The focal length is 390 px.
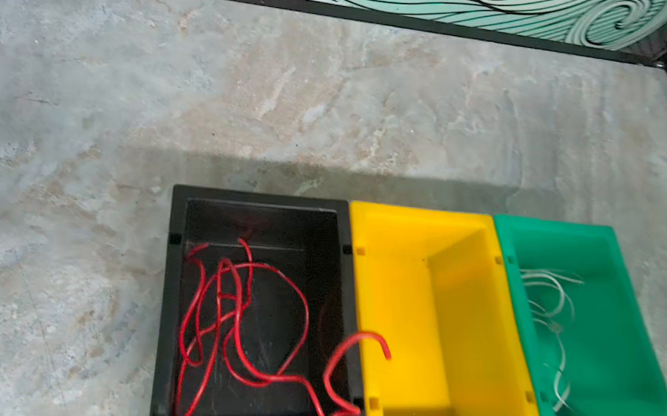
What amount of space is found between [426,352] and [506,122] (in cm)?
28.7

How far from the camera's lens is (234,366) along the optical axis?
11.11 inches

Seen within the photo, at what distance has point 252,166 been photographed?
0.35m

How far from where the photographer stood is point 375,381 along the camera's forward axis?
0.788 ft

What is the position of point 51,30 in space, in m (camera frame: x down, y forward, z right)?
(-0.151, 0.333, -0.256)

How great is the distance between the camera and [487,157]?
1.519 ft

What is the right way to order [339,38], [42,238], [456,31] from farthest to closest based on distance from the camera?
[456,31], [339,38], [42,238]

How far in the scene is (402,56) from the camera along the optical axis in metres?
0.48

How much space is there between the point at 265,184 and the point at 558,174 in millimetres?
350

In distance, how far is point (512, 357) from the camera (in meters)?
0.28

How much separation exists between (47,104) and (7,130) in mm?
35

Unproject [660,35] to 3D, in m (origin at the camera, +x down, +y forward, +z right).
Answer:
(-0.244, 0.667, 0.490)

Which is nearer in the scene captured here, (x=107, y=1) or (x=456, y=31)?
(x=107, y=1)

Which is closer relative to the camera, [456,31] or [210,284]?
[210,284]

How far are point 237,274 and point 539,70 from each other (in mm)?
478

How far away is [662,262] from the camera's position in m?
0.50

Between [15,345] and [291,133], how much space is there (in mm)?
271

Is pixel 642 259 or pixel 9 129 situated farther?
pixel 642 259

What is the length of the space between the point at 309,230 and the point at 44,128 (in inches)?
9.09

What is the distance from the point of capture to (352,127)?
1.349 ft

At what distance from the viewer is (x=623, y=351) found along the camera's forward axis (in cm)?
34.0

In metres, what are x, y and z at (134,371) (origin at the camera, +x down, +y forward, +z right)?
(0.108, 0.260, -0.141)

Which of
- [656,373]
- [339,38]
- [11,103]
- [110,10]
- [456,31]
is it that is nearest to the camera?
[11,103]
